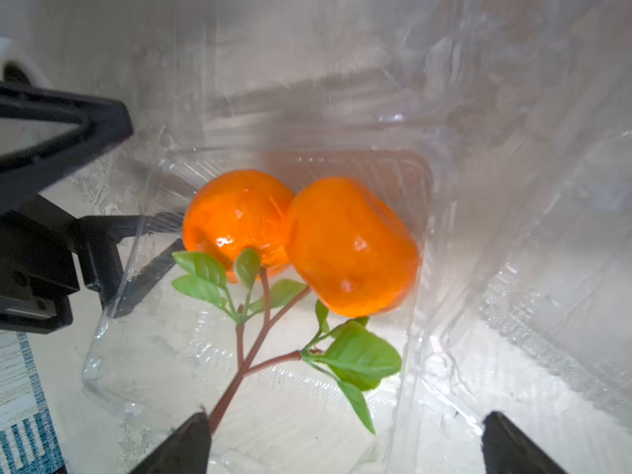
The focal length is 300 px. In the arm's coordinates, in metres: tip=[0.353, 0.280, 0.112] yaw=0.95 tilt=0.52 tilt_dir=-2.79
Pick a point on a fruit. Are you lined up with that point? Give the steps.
Fruit: pixel (237, 210)
Going straight down, the gripper lands at: (417, 328)
Error right in the picture ≈ -0.081 m
Error up in the picture ≈ 0.065 m
Picture right, in the arm's axes = (cos(yaw), sin(yaw)) = (cos(0.95), sin(0.95)) = (0.582, 0.813)
Picture up, in the arm's axes = (-sin(yaw), cos(yaw)) = (-0.813, 0.582)
Move = error right × picture right + error up × picture up = -0.081 × (0.582, 0.813) + 0.065 × (-0.813, 0.582) = (-0.100, -0.028) m
New position = tip + move = (0.353, 0.280) + (-0.100, -0.028) = (0.253, 0.252) m
Length of the move = √((-0.100)² + (-0.028)²) = 0.104 m
Lined up (within 0.02 m)? 0.104 ≥ 0.02, so no
